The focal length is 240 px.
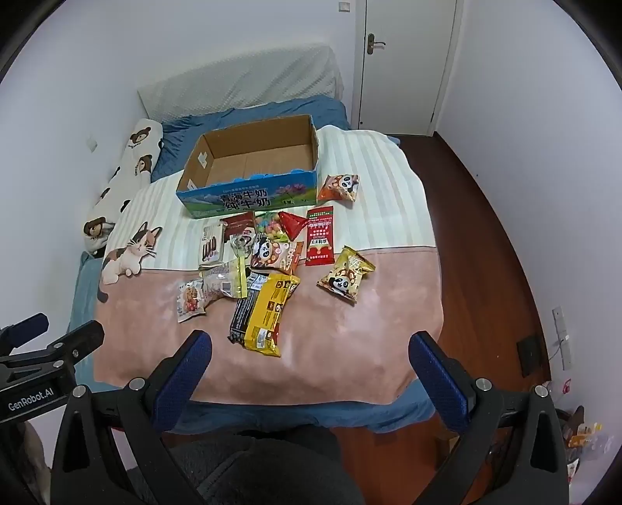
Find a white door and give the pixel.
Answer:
(404, 62)

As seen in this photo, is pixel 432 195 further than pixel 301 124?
Yes

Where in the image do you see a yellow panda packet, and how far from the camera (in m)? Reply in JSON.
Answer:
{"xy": [346, 278], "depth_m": 0.431}

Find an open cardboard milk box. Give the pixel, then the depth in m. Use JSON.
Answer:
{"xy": [249, 198], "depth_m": 0.518}

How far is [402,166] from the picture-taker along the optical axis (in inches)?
21.57

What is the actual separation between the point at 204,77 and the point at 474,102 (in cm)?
199.0

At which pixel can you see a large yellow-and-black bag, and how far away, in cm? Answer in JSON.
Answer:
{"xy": [266, 311], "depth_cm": 43.0}

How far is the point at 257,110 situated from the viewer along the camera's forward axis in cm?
141.2

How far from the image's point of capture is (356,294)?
1.373ft

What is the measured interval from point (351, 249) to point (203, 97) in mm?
1761

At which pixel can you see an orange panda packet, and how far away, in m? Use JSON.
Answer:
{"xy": [338, 187], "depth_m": 0.494}

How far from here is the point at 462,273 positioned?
123.9 cm

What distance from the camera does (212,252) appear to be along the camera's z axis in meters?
0.50

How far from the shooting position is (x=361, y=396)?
0.40 metres

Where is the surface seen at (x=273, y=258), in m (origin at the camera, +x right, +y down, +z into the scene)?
(-0.075, -0.010, 0.482)

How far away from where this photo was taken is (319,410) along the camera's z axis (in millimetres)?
564

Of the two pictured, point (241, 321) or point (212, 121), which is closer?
point (241, 321)

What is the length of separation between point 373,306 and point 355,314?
0.04 metres

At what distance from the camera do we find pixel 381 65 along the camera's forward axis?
1284 millimetres

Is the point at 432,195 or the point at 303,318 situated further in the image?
the point at 432,195

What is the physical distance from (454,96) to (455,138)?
1.274ft

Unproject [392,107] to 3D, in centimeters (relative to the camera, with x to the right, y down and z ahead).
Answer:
(68.9, -131.2, 163.2)

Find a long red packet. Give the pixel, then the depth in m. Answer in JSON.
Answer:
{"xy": [320, 237], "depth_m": 0.491}
